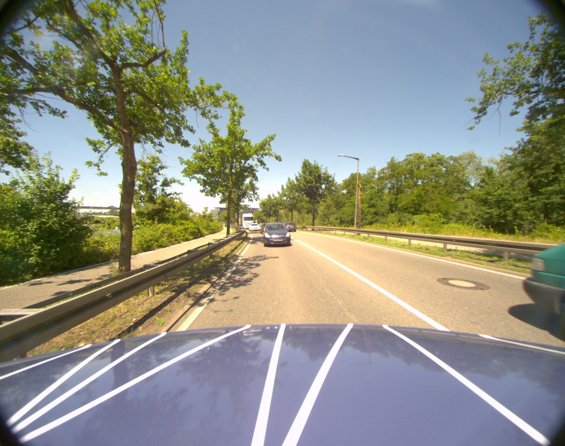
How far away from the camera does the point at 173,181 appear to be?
52.4ft

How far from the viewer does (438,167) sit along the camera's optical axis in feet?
92.9

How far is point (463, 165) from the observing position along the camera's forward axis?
26848 mm

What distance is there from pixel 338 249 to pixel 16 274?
1132cm

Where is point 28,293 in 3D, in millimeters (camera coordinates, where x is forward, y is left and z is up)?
(4414, 5680, -1507)

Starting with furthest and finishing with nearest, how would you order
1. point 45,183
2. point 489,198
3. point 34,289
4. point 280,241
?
1. point 489,198
2. point 280,241
3. point 45,183
4. point 34,289

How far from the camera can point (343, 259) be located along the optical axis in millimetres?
8355

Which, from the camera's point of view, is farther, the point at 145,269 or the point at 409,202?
the point at 409,202

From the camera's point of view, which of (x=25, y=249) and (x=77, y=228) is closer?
(x=25, y=249)

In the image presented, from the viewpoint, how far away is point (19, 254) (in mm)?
4724

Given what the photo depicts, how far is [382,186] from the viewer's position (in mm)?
34713

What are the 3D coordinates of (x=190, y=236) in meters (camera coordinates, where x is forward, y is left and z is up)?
(15.86, 7.47, -0.91)

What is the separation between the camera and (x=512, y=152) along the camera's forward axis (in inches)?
688

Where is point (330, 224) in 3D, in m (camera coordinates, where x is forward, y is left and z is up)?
(41.48, -9.75, 0.22)

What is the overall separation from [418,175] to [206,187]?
25912mm

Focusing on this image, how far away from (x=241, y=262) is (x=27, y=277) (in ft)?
18.8

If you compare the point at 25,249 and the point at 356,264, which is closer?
the point at 25,249

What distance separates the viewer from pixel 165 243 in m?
11.0

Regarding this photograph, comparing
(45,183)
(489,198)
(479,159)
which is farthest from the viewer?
(479,159)

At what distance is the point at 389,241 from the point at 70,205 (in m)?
15.2

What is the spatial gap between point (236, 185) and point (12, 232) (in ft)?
35.2

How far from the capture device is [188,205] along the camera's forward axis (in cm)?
2148

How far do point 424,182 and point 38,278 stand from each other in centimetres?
3540
